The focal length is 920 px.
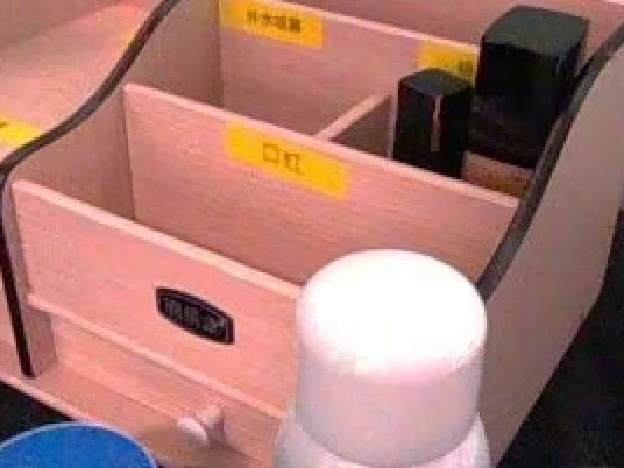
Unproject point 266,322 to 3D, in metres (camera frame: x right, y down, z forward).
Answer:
(-0.013, 0.026, 0.271)

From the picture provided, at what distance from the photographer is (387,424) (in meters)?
0.161

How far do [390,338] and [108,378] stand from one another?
0.210 m

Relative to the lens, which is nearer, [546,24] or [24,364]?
[546,24]

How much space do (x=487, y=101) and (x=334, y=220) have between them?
67mm

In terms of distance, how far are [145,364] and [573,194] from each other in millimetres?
157

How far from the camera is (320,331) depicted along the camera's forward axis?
0.532 feet

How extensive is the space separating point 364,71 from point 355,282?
19.8cm

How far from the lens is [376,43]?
0.344m

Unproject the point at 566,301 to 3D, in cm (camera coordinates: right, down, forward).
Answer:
(9.7, 2.6, 34.6)

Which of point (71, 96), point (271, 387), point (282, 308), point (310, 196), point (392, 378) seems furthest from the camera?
point (71, 96)

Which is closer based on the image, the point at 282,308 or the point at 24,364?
the point at 282,308

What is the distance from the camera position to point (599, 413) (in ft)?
1.137

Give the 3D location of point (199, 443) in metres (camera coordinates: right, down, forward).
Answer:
(-0.038, 0.070, 0.311)

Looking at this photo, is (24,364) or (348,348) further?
(24,364)

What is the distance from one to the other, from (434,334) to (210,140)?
0.612 ft

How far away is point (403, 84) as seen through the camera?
306 millimetres

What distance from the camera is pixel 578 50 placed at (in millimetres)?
281

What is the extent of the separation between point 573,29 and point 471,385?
16.0 cm

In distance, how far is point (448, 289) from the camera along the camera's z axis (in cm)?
16.8

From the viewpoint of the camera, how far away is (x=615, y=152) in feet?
1.126

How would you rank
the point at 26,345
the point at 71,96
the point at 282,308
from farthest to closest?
the point at 71,96 > the point at 26,345 > the point at 282,308

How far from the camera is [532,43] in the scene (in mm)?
273
